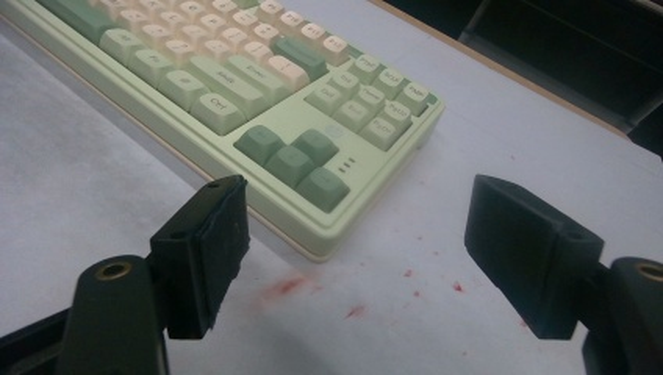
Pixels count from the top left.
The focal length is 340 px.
**Distance of the spot at pixel (x=643, y=33) from the lens?**
Approximately 1198 mm.

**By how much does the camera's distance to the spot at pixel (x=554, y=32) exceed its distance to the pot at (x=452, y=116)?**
I can't see the pot here.

**Locate any green arrow keys with one point.**
(x=293, y=160)

**depth from camera for the spot at pixel (x=301, y=186)**
I'd say 155 mm.

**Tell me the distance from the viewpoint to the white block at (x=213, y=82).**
The camera can't see the white block from here.

